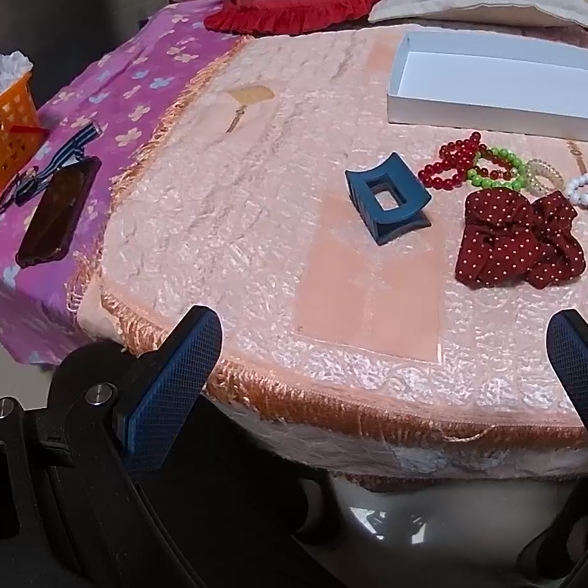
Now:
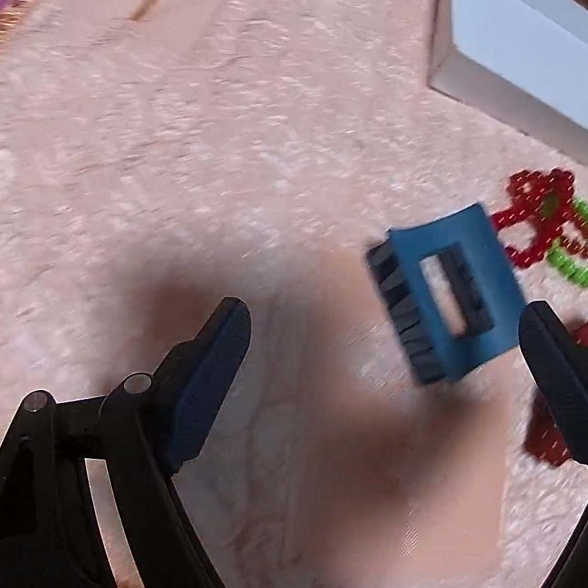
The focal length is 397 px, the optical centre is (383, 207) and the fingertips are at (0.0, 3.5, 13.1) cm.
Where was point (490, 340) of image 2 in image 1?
[405, 209]
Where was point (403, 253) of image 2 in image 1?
[354, 180]
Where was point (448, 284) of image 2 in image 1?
[389, 195]
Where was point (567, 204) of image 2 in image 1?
[484, 151]
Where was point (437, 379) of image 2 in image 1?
[381, 234]
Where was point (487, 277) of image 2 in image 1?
[403, 185]
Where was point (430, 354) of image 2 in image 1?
[370, 218]
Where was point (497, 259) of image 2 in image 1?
[410, 177]
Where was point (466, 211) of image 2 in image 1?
[389, 159]
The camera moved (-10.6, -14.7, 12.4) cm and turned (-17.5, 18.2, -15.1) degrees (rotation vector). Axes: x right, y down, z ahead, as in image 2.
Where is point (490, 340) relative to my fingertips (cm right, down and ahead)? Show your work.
In image 1: (405, 209)
Lens distortion: small
Corrected for the turn = (405, 209) rotated by (17.5, -18.2, 15.1) degrees = (291, 71)
Disparity in y = 71 − 340 = -269 px
Pixels from centre = 71 − 207 = -136 px
Depth = (focal length × move down − pixels from centre × move ahead) ÷ disparity = (397 × (-14.7) − (-136) × 12.4) ÷ (-269) = (-5835.9 − (-1686.4)) ÷ (-269) = -4149.5 ÷ (-269) = 15.4 cm
Right of the camera ≈ 4.4 cm
Down from the camera ≈ 5.5 cm
From the fingertips = (right, down, depth) − fingertips = (4.4, 5.5, 15.4) − (0.0, 3.5, 13.1) = (4.4, 2.0, 2.3) cm
If I closed now, would that point be between the fingertips? no
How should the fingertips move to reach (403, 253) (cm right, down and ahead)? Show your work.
In image 1: (354, 180)
Lens distortion: small
Corrected for the turn = (354, 180) rotated by (17.5, -18.2, 15.1) degrees = (240, 18)
Disparity in y = 18 − 253 = -235 px
Pixels from centre = 18 − 207 = -189 px
Depth = (focal length × move down − pixels from centre × move ahead) ÷ disparity = (397 × (-14.7) − (-189) × 12.4) ÷ (-235) = (-5835.9 − (-2343.6)) ÷ (-235) = -3492.3 ÷ (-235) = 14.9 cm
Right of the camera = (x − centre x) × depth ÷ focal length = (403 − 383) × 14.9 ÷ 397 = 0.8 cm
Down from the camera = (y − centre y) × depth ÷ focal length = (253 − 207) × 14.9 ÷ 397 = 1.7 cm
From the fingertips = (right, down, depth) − fingertips = (0.8, 1.7, 14.9) − (0.0, 3.5, 13.1) = (0.8, -1.8, 1.8) cm
If I closed now, would that point be between the fingertips? no
